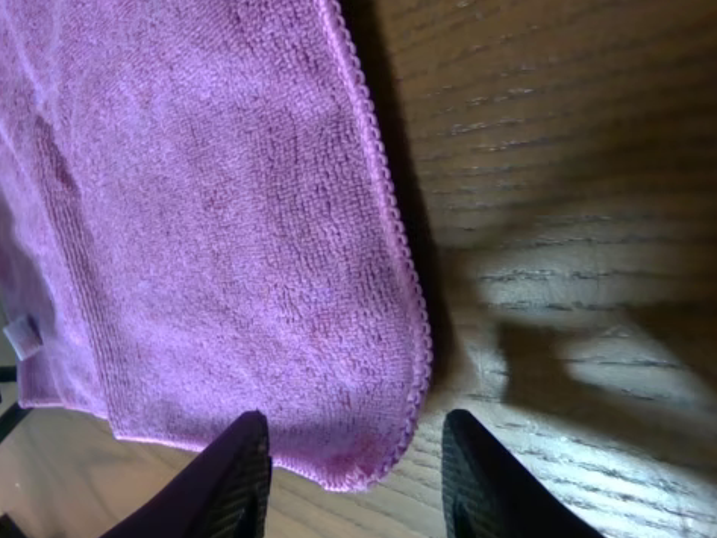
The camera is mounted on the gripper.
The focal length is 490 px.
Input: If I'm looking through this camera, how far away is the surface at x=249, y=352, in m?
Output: 0.147 m
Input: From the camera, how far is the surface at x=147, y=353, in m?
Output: 0.194 m
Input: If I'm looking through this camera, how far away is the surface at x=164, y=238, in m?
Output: 0.163 m
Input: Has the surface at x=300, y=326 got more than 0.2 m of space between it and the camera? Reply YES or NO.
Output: NO
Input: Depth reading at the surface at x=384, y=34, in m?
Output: 0.097 m
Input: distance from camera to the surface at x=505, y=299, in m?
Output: 0.095 m
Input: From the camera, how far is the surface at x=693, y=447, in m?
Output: 0.081 m
